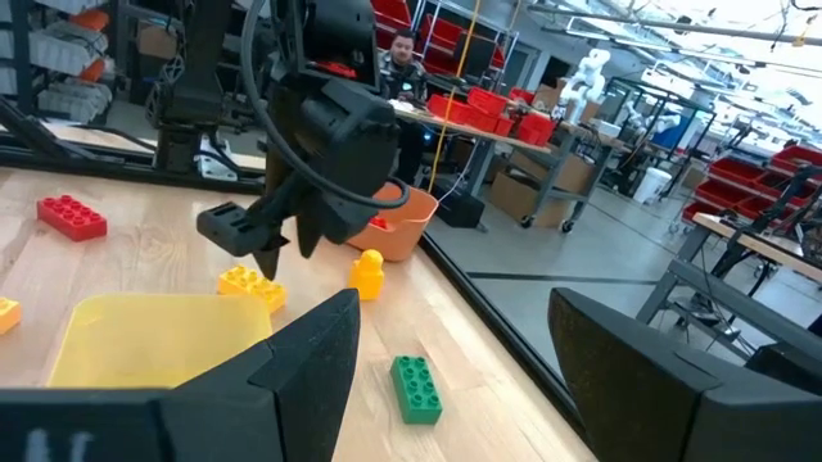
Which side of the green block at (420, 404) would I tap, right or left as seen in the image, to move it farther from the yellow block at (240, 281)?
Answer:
Left.
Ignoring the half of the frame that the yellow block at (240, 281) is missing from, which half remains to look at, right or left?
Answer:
Left.
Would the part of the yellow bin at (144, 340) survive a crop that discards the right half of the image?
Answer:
Yes.
